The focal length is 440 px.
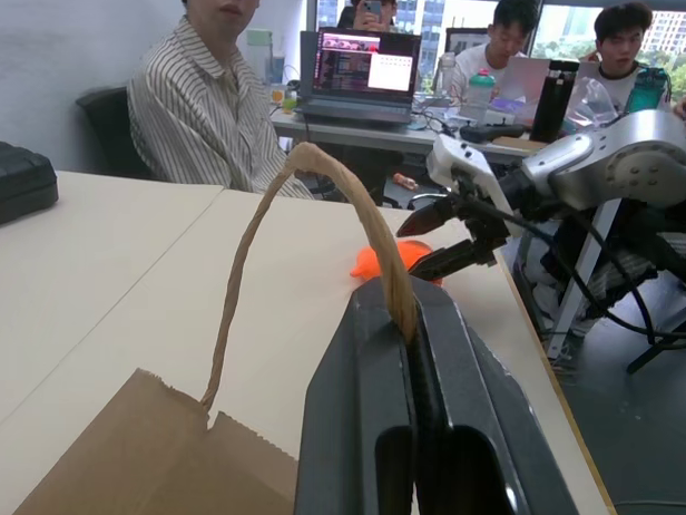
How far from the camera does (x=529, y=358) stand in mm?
405

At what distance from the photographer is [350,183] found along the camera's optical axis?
0.08 m

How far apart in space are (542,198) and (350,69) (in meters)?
0.98

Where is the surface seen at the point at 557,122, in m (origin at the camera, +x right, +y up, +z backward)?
(0.544, 0.344, -1.112)

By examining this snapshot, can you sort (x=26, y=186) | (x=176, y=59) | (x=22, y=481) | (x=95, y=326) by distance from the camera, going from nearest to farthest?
(x=22, y=481) → (x=95, y=326) → (x=26, y=186) → (x=176, y=59)

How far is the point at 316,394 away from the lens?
64 millimetres

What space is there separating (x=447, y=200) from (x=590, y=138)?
13.6 cm

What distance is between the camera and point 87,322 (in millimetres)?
432

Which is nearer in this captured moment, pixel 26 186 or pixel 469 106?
pixel 26 186

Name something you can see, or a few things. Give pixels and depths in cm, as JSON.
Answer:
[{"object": "bag handle", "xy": [360, 198], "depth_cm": 7.8}]

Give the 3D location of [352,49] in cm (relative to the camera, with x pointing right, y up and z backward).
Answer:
(2.5, 57.6, -121.5)

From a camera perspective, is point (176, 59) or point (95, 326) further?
point (176, 59)

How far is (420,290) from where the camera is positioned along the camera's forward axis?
0.08 meters

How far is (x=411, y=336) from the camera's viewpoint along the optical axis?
71 mm

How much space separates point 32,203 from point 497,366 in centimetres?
75.8

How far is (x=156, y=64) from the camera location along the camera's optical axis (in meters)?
1.01

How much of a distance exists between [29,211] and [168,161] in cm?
46.6

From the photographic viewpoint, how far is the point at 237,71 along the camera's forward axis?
103.4cm
